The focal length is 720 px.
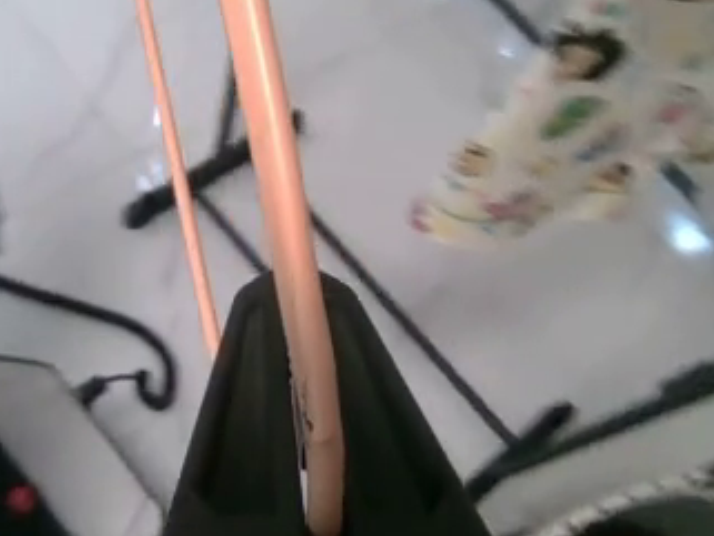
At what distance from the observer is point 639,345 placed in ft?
4.672

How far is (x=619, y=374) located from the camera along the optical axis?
138.3cm

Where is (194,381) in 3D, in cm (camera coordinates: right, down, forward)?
(-26.3, 18.3, 113.0)

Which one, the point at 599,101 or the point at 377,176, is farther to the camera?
the point at 377,176

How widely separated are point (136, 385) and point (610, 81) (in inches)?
32.24

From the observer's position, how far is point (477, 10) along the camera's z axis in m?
1.706

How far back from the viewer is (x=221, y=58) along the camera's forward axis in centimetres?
144.4

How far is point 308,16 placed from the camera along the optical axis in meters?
1.568

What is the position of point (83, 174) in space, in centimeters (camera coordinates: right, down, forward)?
(-49.2, -17.0, 124.2)

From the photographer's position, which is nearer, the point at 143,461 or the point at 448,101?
the point at 143,461

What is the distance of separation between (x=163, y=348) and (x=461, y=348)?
0.525m

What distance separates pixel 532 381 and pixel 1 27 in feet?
3.939

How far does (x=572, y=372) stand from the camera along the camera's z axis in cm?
135.8

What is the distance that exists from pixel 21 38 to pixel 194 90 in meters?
0.352

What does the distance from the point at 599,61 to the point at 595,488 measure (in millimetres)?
924

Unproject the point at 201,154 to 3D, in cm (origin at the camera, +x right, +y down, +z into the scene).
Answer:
(-29.4, -21.3, 133.4)

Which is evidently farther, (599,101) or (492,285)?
(492,285)

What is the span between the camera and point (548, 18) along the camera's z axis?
65.24 inches

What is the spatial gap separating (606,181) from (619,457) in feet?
2.449

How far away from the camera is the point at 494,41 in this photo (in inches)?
66.09

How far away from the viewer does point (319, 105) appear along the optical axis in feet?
4.825

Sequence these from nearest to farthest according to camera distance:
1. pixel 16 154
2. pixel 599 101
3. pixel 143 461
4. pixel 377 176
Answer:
pixel 599 101 < pixel 143 461 < pixel 16 154 < pixel 377 176

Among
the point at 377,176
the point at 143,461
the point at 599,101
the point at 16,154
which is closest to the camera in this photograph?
the point at 599,101
